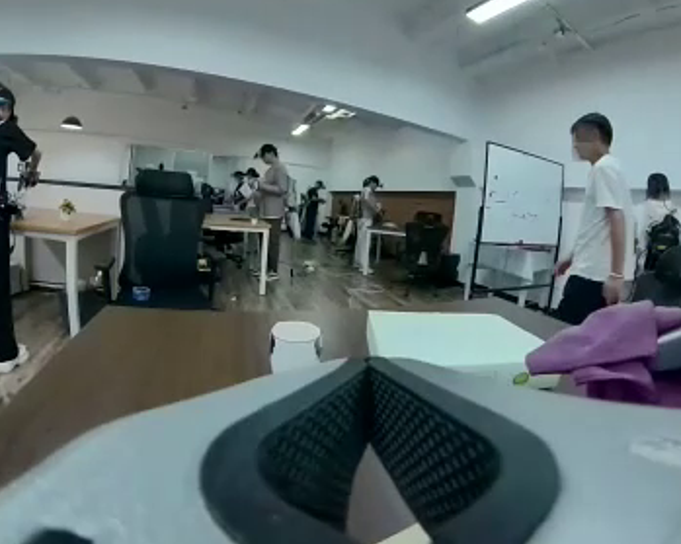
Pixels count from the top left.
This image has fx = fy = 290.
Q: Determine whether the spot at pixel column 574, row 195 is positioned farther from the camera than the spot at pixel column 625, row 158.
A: Yes.
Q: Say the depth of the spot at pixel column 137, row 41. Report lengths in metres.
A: Roughly 1.91 m.
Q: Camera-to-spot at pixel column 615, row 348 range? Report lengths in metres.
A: Roughly 0.17 m.
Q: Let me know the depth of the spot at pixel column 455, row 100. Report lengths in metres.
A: Roughly 3.33 m.
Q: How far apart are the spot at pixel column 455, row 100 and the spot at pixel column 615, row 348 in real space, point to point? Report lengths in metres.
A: Roughly 4.15 m.
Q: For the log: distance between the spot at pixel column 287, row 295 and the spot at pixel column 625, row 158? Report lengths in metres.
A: Roughly 3.73 m.
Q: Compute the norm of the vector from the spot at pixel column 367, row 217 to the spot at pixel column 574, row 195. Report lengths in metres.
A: Roughly 2.83 m.
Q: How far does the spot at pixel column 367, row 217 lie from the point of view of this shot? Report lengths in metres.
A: Roughly 4.45 m.
